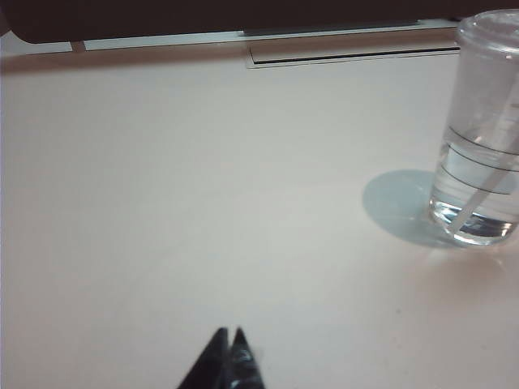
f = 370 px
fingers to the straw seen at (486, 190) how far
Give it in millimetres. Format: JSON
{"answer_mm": 232}
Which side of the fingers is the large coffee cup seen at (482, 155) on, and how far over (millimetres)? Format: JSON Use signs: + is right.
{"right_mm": 149}
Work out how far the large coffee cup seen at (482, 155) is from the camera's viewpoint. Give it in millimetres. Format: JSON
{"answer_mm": 241}
